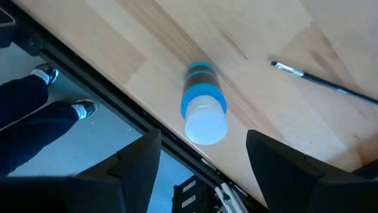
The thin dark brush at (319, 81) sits 166 millimetres from the gripper's fingertips.
